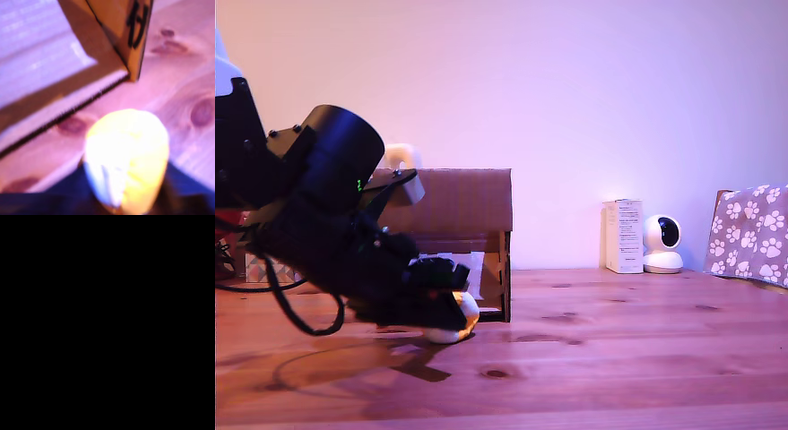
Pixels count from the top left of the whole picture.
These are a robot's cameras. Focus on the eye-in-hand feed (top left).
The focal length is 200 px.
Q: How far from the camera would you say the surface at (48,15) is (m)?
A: 0.162 m.
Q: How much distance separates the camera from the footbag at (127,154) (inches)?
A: 3.6 in.
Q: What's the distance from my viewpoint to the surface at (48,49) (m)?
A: 0.157 m.
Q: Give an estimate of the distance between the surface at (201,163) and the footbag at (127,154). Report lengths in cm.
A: 7.9 cm.
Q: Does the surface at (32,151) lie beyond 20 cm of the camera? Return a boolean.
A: False
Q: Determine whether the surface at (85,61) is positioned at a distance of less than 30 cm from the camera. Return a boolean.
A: True
